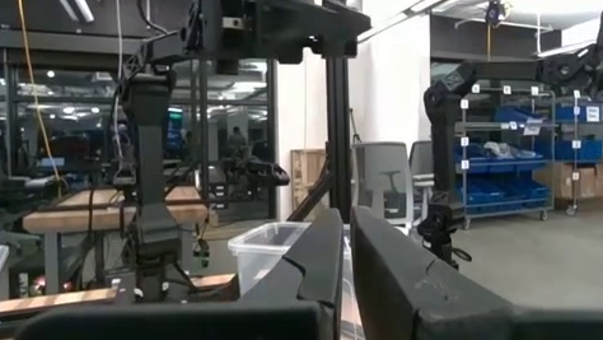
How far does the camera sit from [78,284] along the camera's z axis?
7.675 ft

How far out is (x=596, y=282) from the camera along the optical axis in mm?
2958

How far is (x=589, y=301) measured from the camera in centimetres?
264.8

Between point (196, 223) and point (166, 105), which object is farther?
point (196, 223)

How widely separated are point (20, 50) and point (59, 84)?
45.0 centimetres

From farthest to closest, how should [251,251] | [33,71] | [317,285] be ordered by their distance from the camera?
[33,71] > [251,251] > [317,285]

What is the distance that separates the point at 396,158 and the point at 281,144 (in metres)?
1.626

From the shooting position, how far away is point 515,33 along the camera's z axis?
5110mm

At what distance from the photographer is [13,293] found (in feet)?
7.154

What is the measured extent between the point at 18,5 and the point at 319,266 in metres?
4.904

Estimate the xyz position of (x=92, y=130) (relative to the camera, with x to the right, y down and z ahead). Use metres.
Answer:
(-2.060, -0.390, 4.072)

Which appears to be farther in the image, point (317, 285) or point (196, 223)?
point (196, 223)

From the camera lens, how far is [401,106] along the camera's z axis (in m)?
4.341

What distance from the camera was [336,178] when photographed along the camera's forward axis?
0.815 m

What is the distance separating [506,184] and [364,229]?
535.6 centimetres

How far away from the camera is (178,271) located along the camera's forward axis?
0.773 metres

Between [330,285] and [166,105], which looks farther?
[166,105]

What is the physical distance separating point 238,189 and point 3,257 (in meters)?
1.686

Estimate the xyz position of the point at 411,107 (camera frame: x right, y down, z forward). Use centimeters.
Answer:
(117.1, -66.4, 433.6)

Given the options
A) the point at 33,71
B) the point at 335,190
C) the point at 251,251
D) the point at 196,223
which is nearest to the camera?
the point at 251,251

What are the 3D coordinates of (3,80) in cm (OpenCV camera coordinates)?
(-280.2, -83.7, 386.7)

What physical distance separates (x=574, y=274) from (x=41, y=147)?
187.35 inches

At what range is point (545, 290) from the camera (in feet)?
9.330
